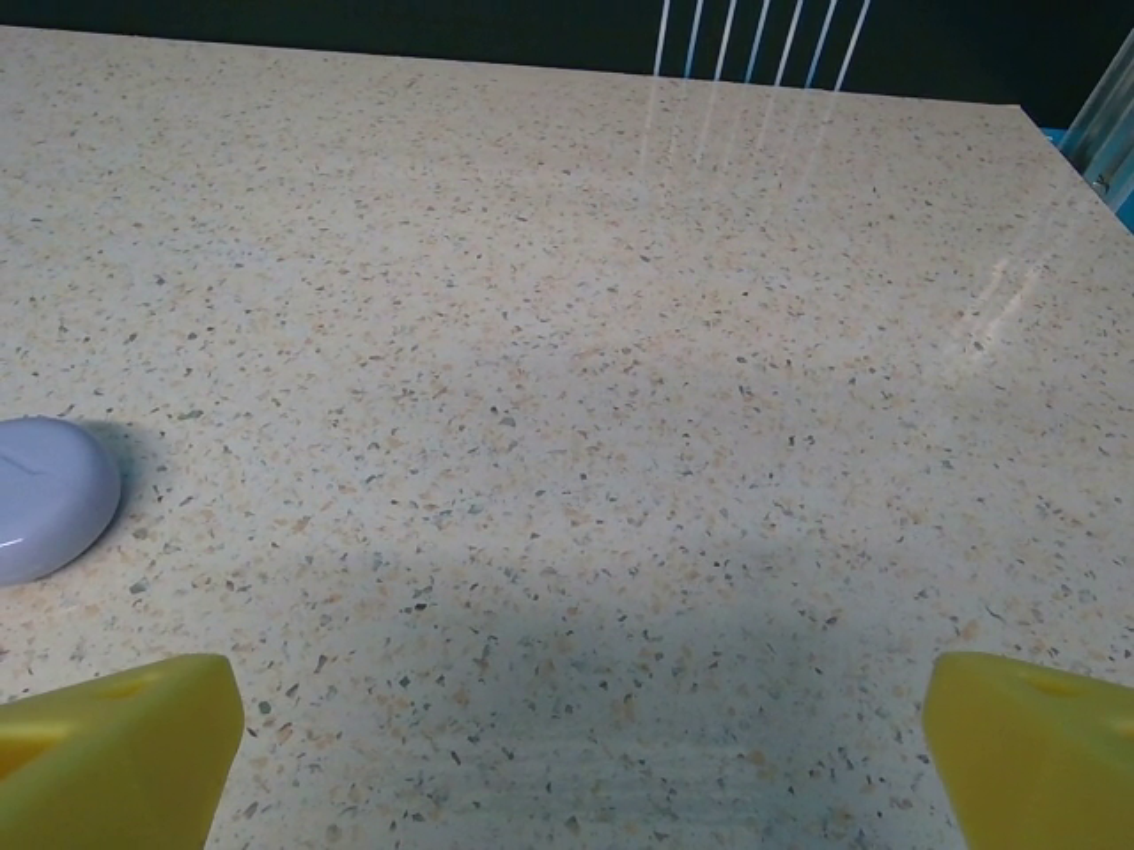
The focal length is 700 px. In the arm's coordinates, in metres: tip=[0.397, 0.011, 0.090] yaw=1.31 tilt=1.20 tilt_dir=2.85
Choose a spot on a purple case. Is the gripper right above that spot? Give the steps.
Purple case: at (46, 496)
Where the gripper would land: (548, 831)
Offset right in the picture ~ -0.131 m
Offset up in the picture ~ 0.069 m
Picture right, in the arm's axes = (cos(yaw), sin(yaw)) = (cos(1.31), sin(1.31)) = (0.258, 0.966)
Picture up, in the arm's axes = (-sin(yaw), cos(yaw)) = (-0.966, 0.258)
Move = offset right * picture right + offset up * picture up = -0.131 * (0.258, 0.966) + 0.069 * (-0.966, 0.258) = (-0.100, -0.109) m
Goal = tip + move = (0.397, 0.011) + (-0.100, -0.109) = (0.297, -0.098) m
Length of the move = sqrt((-0.100)**2 + (-0.109)**2) = 0.148 m
Lined up (within 0.02 m)? 0.148 >= 0.02, so no
